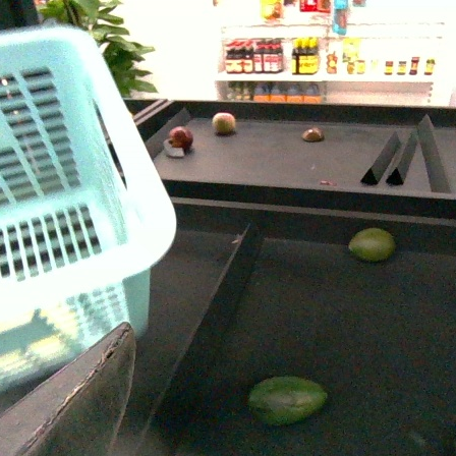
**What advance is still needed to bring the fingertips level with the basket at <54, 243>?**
Close to 12.1 in.

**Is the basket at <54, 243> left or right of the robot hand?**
Looks like left.

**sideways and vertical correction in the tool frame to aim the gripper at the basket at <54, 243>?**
The gripper should go 9.6 in to the left and 5.8 in down.

